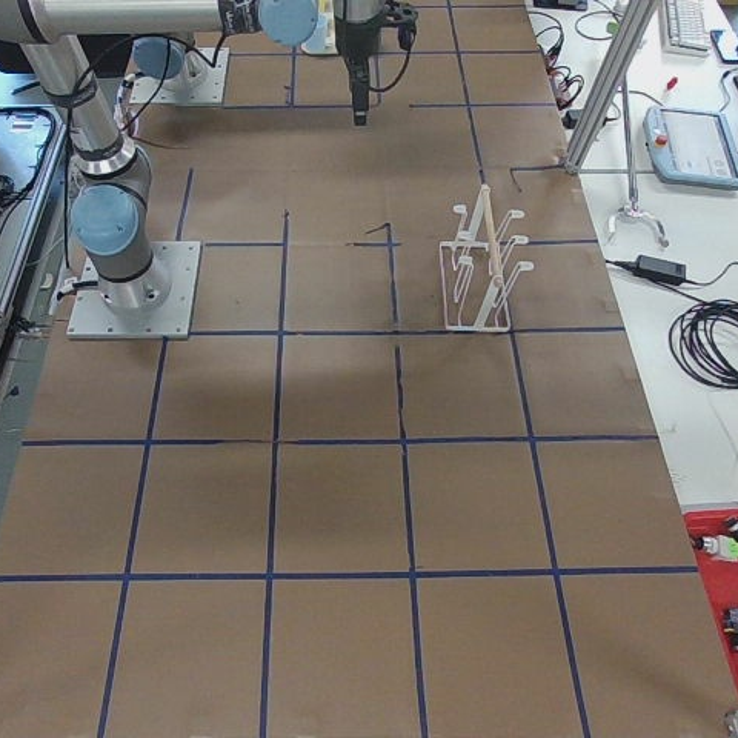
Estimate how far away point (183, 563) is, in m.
0.96
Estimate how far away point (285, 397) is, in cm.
110.9
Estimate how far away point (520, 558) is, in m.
0.95
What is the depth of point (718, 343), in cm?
121.4
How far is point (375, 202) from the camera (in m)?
1.36
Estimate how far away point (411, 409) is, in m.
1.09
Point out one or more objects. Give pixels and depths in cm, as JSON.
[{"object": "black power adapter", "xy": [648, 265], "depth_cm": 133.8}, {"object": "metal grabber tool", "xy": [634, 209], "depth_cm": 143.3}, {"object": "coiled black cable", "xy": [721, 342], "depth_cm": 124.4}, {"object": "blue teach pendant", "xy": [688, 145], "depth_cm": 152.3}, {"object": "white keyboard", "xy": [681, 33], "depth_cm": 176.2}, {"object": "aluminium frame post", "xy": [629, 33], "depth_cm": 110.5}]
